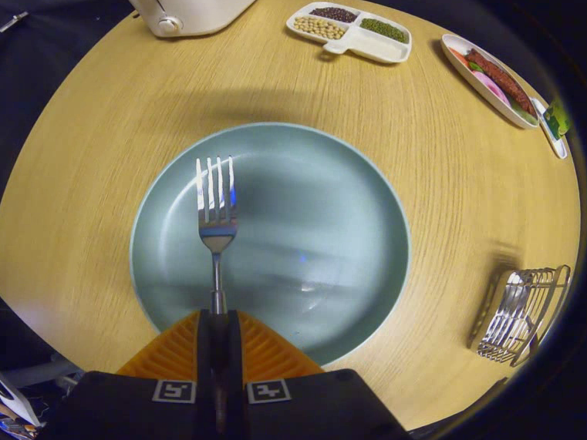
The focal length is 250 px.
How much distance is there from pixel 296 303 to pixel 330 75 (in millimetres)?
257

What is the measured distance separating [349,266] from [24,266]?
37.9 cm

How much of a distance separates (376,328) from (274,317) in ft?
0.249

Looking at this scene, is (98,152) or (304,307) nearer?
(304,307)

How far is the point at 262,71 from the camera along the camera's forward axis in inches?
9.23

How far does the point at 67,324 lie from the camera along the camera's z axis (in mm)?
167

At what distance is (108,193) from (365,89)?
29.5cm

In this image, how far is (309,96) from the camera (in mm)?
225

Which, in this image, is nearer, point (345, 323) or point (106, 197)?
point (345, 323)

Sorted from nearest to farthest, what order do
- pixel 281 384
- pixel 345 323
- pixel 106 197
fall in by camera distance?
pixel 281 384 < pixel 345 323 < pixel 106 197

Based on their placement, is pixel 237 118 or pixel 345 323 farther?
pixel 237 118

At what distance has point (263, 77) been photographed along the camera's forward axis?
23.2 cm

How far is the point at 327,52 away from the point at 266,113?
0.463ft

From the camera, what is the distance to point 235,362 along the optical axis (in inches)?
3.34

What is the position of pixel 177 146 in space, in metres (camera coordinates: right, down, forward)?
(-0.107, -0.082, 0.213)

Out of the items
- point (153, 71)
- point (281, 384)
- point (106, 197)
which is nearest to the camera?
point (281, 384)

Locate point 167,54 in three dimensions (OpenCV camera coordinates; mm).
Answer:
(-153, -271, 248)

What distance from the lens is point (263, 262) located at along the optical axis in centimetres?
18.4

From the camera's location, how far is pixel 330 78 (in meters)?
0.231

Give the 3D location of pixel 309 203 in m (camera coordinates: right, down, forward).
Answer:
(0.013, -0.015, 0.194)

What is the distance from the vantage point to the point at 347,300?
17.8 centimetres

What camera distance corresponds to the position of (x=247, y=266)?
183mm

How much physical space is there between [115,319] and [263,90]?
11.77 inches
